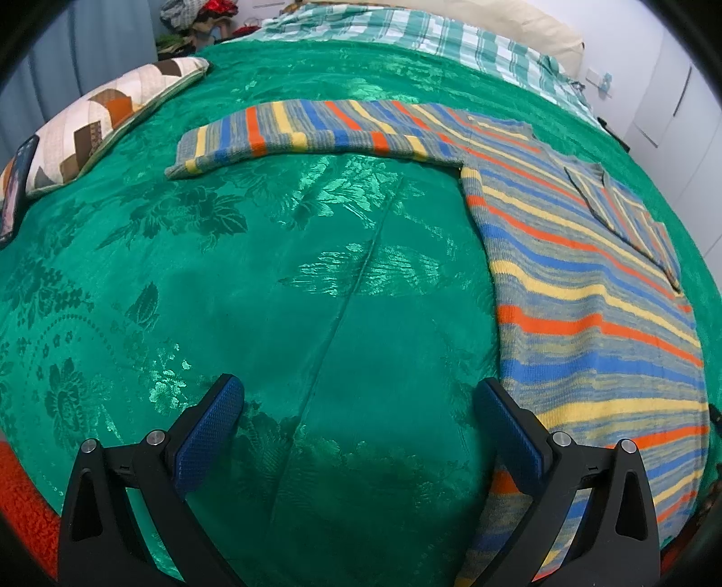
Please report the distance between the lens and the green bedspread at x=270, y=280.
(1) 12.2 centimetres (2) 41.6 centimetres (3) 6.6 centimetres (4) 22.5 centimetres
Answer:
(1)
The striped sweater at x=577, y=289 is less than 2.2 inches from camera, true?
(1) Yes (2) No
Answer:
(2)
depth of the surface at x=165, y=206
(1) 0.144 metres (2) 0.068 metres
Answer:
(1)
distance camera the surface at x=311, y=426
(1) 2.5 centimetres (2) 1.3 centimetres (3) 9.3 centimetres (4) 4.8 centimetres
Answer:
(3)
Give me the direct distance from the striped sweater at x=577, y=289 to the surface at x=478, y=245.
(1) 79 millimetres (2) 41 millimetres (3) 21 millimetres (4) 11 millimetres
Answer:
(1)
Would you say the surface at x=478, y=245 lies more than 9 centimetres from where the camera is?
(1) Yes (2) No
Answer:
(1)
